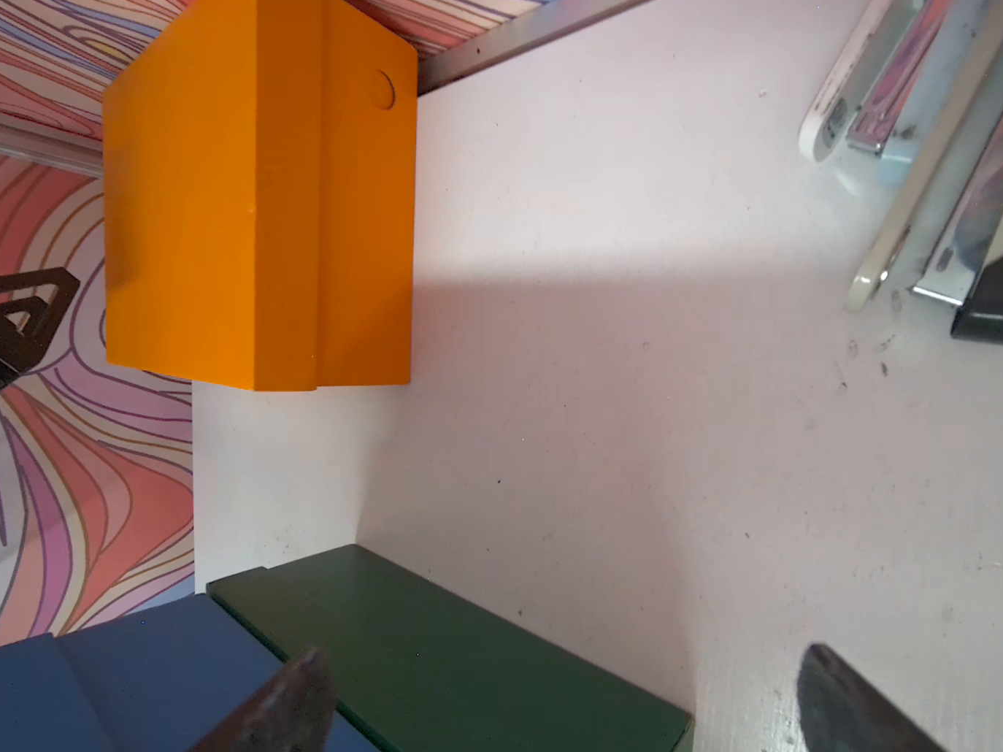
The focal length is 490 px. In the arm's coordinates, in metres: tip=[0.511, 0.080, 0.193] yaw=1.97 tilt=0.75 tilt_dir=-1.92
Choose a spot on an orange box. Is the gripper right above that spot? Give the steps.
Orange box: at (263, 108)
Where the gripper would land: (777, 514)
Offset right in the picture ≈ -0.277 m
Offset up in the picture ≈ 0.220 m
Picture right, in the arm's axes = (cos(yaw), sin(yaw)) = (cos(1.97), sin(1.97)) = (-0.389, 0.921)
Picture up, in the arm's axes = (-sin(yaw), cos(yaw)) = (-0.921, -0.389)
Move = offset right * picture right + offset up * picture up = -0.277 * (-0.389, 0.921) + 0.220 * (-0.921, -0.389) = (-0.095, -0.341) m
Target = tip + move = (0.511, 0.080) + (-0.095, -0.341) = (0.416, -0.261) m
Length of the move = sqrt((-0.095)^2 + (-0.341)^2) = 0.354 m
Lined up (within 0.02 m)? 0.354 >= 0.02, so no
